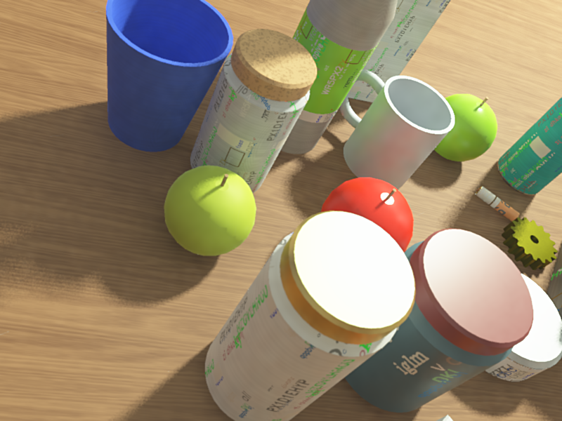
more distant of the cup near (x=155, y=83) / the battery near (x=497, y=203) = battery
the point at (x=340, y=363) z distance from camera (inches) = 10
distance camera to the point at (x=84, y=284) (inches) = 13
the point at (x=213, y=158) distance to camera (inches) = 15
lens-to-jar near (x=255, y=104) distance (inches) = 14
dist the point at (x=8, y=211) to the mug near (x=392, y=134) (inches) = 11
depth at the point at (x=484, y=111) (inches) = 20
